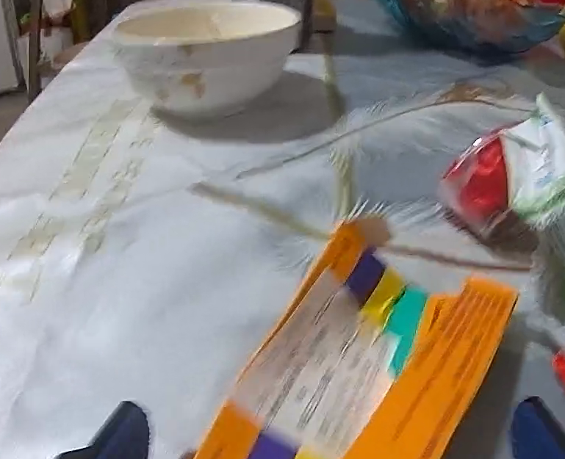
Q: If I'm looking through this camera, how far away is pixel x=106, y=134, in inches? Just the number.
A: 10
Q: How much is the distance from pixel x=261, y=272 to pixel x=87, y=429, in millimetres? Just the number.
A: 89
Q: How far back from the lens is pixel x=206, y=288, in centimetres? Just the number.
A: 17
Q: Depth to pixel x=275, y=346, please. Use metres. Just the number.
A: 0.14
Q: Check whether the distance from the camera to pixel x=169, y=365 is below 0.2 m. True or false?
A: True.
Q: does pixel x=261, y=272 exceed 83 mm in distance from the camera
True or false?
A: True.
